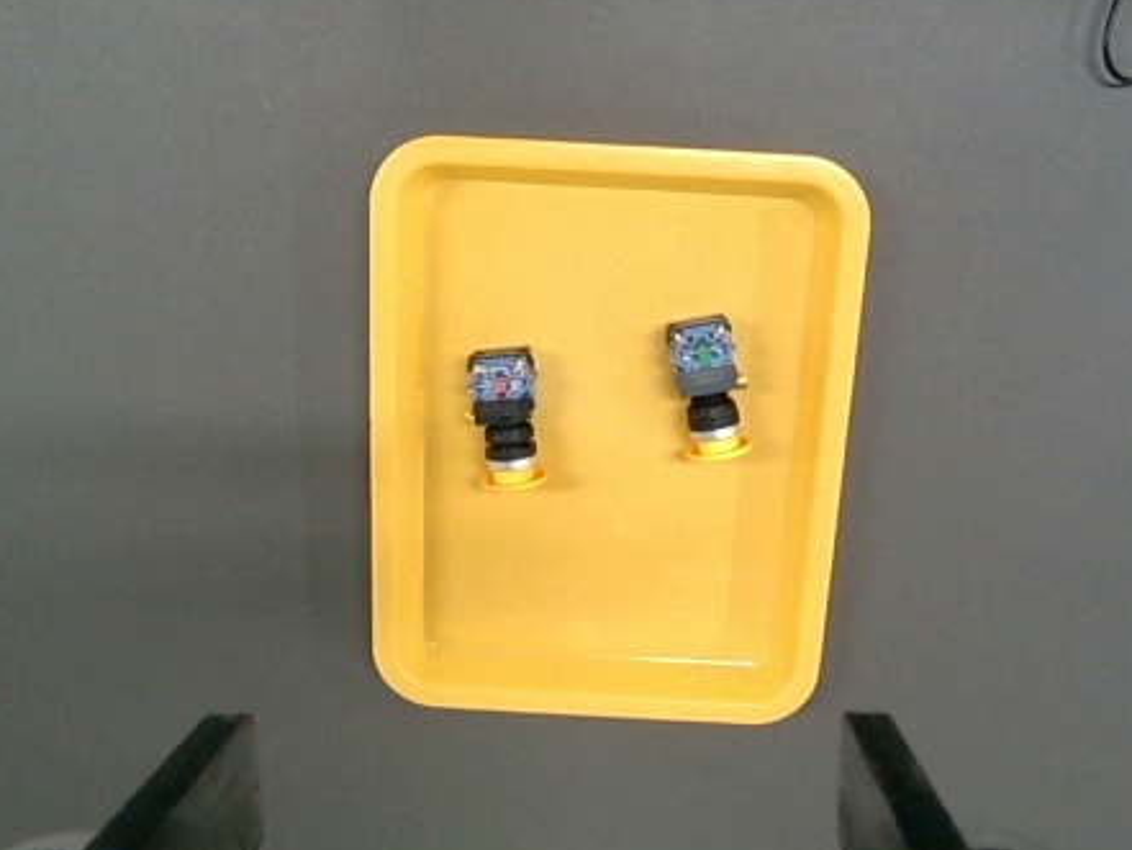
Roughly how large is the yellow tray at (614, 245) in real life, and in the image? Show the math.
True size ≈ 33.6 cm
Edge pixels: (594, 714), (624, 148)
Apparent size = sqrt((624 - 594)^2 + (714 - 148)^2) = 567 px
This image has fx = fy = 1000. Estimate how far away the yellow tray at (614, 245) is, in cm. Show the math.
Distance from the camera = focal length * true size / apparent size = 1000 * 33.6 / 567 = 59.3 cm
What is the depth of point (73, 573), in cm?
61.6
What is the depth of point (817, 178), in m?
0.521
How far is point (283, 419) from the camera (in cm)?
58.8
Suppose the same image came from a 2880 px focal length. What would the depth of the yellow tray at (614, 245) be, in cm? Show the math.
Distance from the camera = focal length * true size / apparent size = 2880 * 33.6 / 567 = 170.7 cm
